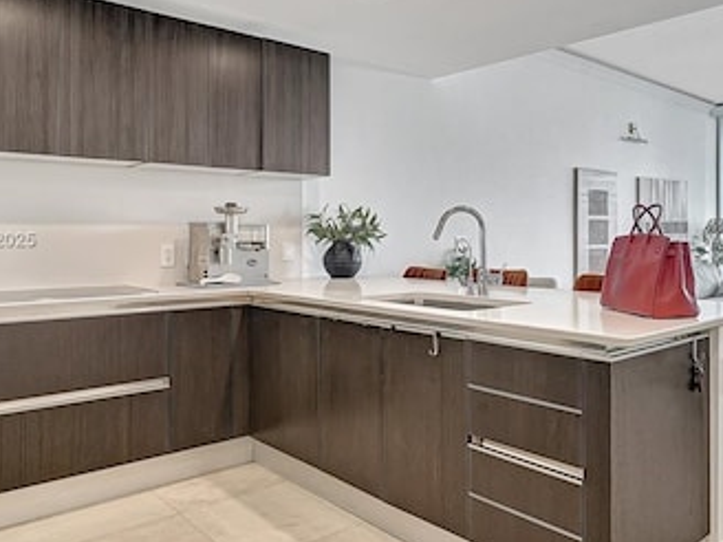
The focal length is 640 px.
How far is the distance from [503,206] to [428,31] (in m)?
2.20

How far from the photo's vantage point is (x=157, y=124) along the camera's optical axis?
11.3 feet

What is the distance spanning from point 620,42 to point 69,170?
455 cm

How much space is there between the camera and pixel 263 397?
3.32 meters

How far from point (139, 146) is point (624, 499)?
2779 millimetres

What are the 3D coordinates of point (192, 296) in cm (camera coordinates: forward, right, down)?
(318, -76, 11)

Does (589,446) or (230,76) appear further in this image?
(230,76)

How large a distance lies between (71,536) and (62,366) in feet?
2.19

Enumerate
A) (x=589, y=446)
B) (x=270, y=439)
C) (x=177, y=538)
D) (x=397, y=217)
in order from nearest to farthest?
(x=589, y=446) < (x=177, y=538) < (x=270, y=439) < (x=397, y=217)

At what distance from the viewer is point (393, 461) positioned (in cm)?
247

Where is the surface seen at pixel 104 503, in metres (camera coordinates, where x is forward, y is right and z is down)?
(3.10, -1.10, 1.02)

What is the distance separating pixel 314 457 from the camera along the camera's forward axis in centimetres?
295

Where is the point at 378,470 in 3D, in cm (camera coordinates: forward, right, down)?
(256, 8, 77)

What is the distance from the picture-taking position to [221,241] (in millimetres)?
3690

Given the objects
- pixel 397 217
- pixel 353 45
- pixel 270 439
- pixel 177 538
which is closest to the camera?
pixel 177 538

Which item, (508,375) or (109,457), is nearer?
(508,375)

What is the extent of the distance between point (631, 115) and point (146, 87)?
5.24m

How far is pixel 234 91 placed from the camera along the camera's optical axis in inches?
146

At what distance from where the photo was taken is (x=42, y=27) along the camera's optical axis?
3134 mm

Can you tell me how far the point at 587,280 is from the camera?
3.07 metres

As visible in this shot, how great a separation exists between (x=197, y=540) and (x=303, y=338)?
0.89 m

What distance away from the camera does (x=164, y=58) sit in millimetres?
3459
